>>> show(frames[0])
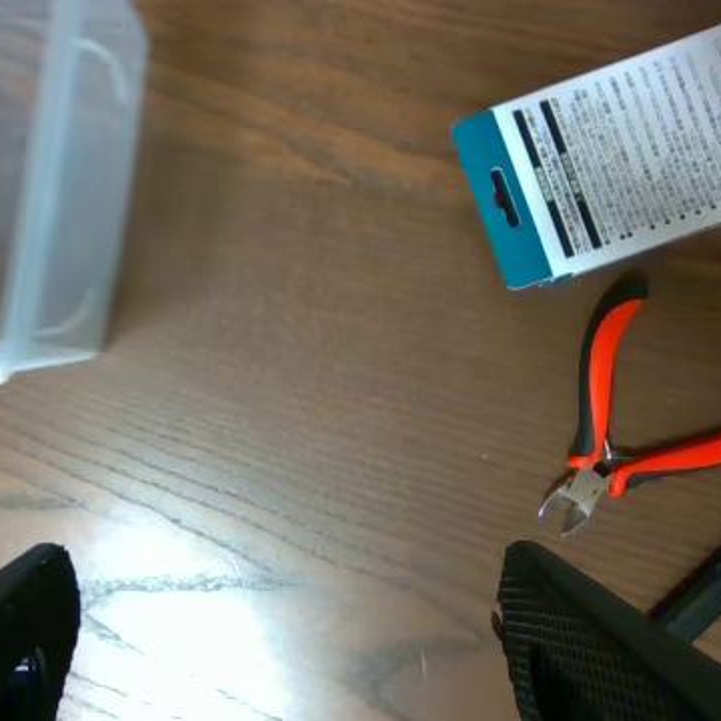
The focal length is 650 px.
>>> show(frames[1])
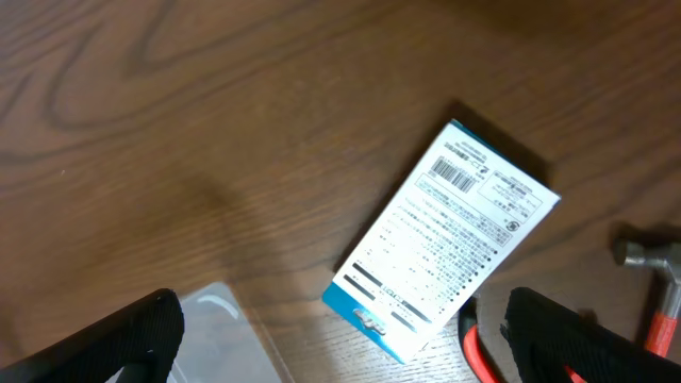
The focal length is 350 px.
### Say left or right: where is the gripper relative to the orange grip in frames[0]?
Left.

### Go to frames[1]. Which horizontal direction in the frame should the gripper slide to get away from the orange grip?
Left.

